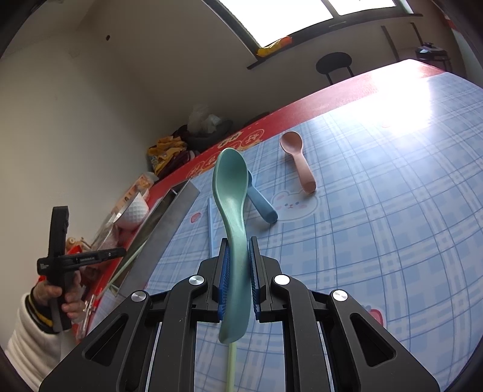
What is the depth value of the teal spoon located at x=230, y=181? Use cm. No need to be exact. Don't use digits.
Fifteen centimetres.
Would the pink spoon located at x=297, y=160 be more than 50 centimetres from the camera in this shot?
No.
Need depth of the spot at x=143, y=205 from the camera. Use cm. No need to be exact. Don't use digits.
Fifty-seven centimetres.
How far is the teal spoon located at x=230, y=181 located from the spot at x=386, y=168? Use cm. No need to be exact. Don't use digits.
Sixteen centimetres.
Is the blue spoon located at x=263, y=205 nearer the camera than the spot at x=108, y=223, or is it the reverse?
The blue spoon located at x=263, y=205.
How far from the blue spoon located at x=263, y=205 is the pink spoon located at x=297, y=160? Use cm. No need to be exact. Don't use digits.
Eight centimetres.
